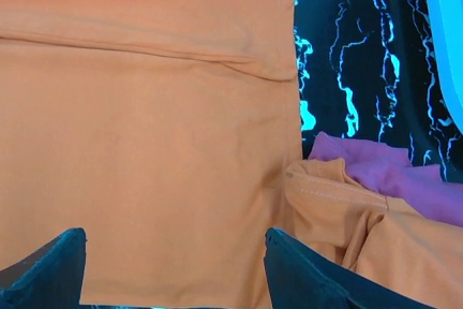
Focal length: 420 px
Operator: hmm, the orange cloth at <452, 268>... left of my hand or right?
a. right b. left
Robot: a. right
Operator: what's the forward distance to the orange cloth at <452, 268> from the fingertips along the gripper's axis
a. 5.0 cm b. 8.2 cm
Robot: a. 5.0 cm
